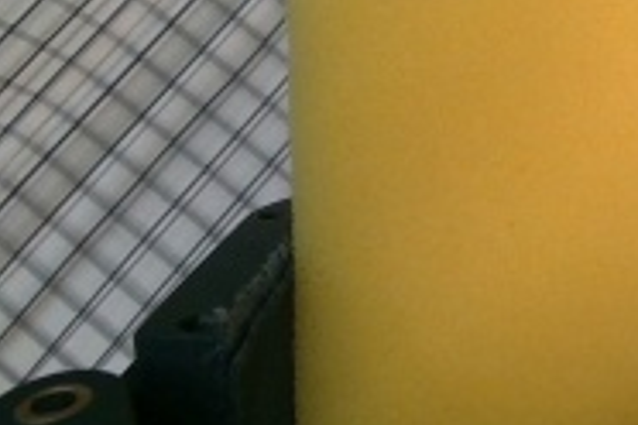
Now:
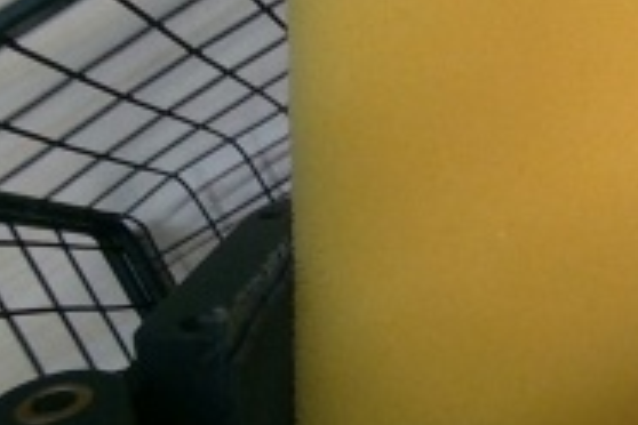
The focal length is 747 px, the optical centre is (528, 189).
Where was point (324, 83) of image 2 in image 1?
moved
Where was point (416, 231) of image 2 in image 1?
moved
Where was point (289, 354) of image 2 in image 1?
on the gripper
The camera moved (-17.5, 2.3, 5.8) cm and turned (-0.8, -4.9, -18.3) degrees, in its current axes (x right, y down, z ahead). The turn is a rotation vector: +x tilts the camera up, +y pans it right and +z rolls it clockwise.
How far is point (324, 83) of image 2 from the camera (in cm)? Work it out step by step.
Same point in image 1: it moved, so can't triangulate
Estimated depth ~ 7.7 cm
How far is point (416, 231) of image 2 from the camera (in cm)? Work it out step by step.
Same point in image 1: it moved, so can't triangulate
Estimated depth ~ 7.7 cm
